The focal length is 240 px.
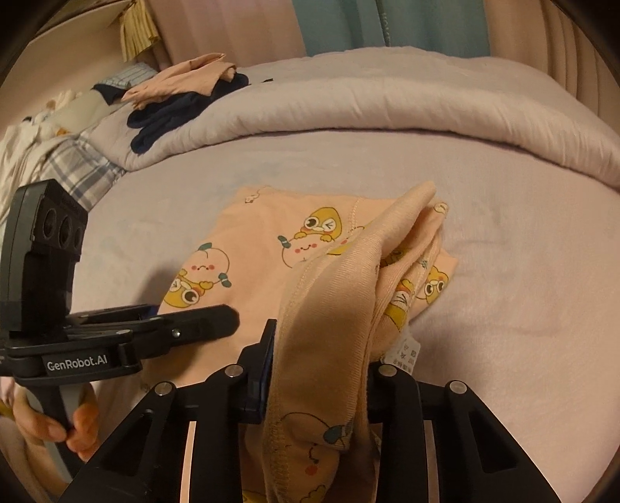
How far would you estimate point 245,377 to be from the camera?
0.253 ft

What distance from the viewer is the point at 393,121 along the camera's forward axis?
0.831 feet

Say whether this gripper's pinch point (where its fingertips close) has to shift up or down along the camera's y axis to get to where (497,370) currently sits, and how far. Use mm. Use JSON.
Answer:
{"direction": "down", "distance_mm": 22}

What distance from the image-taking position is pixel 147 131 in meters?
0.404

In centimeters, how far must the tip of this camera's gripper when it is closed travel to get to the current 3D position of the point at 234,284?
5.8

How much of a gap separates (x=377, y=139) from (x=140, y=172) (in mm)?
556

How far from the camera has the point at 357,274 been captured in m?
0.090

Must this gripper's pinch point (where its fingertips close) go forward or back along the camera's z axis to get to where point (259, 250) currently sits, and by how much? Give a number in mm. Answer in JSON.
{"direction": "forward", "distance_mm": 31}

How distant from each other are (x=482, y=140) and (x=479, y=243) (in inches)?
7.80

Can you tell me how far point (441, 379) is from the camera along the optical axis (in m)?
0.101

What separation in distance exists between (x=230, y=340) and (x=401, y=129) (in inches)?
12.44

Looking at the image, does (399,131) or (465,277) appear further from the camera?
(399,131)

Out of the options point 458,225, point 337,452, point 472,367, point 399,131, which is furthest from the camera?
point 399,131

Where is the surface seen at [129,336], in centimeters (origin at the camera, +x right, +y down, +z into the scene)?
(-8.7, 3.5, 8.8)

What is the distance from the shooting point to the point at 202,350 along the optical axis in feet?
0.419

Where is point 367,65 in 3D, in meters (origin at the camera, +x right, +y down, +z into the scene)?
(0.143, -0.489, 0.425)

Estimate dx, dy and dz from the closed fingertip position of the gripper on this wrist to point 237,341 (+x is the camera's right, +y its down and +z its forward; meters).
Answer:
(-0.043, 0.009, 0.002)

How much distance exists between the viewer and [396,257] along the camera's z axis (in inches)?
4.84

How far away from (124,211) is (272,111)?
0.317 m

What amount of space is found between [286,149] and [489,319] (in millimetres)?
300

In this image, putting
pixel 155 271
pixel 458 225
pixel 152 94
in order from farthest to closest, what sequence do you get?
pixel 152 94, pixel 155 271, pixel 458 225

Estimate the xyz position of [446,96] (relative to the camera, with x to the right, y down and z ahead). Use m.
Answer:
(0.170, -0.208, 0.207)

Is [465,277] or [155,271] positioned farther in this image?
[155,271]

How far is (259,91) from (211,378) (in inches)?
17.17

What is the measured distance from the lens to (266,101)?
31.7cm

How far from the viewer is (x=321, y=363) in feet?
0.256

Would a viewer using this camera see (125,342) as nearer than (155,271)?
Yes
